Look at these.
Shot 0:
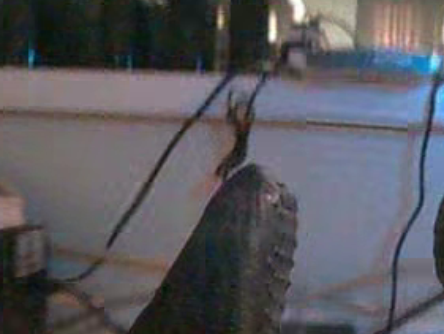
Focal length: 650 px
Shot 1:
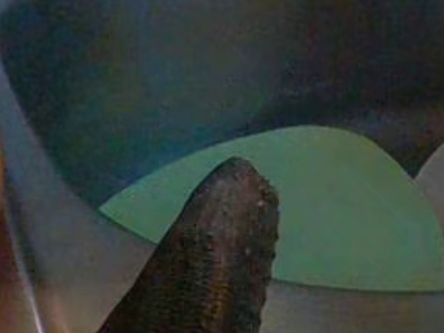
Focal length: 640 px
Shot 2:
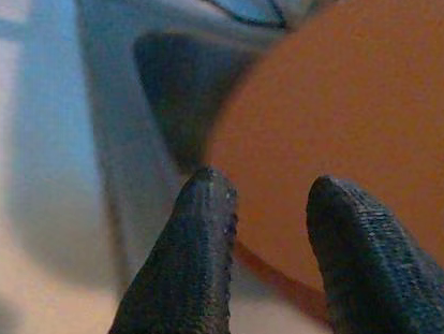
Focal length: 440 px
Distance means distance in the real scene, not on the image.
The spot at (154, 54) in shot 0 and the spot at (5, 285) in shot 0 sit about 253 millimeters from each other.
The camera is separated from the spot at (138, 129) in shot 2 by 216 millimeters.
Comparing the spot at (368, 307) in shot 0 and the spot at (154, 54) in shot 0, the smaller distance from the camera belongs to the spot at (368, 307) in shot 0.
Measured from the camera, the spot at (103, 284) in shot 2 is 138 millimeters away.
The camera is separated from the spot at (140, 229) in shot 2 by 159 millimeters.
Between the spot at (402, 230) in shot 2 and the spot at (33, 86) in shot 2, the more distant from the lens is the spot at (33, 86) in shot 2.
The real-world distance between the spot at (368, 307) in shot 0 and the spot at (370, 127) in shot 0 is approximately 151 millimeters.
